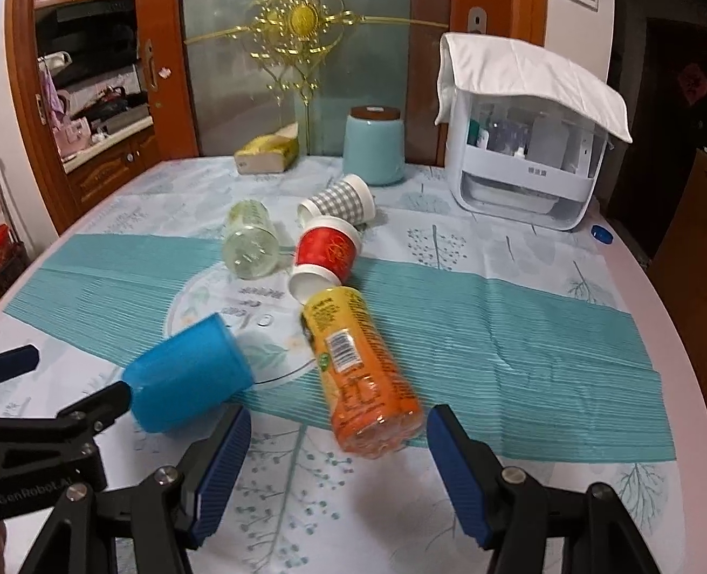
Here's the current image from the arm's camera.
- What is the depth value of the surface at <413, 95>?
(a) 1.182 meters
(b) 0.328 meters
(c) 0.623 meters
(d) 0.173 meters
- c
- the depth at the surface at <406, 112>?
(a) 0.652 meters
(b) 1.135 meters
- a
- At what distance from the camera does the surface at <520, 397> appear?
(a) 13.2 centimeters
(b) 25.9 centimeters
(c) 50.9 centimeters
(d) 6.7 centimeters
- b
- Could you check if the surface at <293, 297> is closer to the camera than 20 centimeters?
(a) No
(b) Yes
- a
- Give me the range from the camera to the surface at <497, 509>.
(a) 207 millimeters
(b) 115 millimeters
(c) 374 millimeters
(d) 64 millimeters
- d
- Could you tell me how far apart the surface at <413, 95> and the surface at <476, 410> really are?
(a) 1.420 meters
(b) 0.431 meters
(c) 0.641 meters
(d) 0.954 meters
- c
